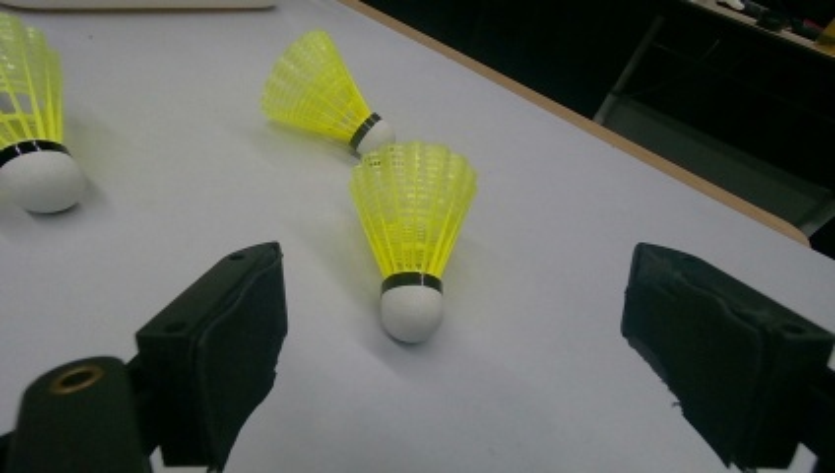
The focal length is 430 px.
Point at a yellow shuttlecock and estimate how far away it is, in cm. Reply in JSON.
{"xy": [412, 180], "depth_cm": 18.6}
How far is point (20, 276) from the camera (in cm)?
15.7
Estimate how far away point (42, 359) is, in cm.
13.8
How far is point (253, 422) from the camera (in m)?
0.141
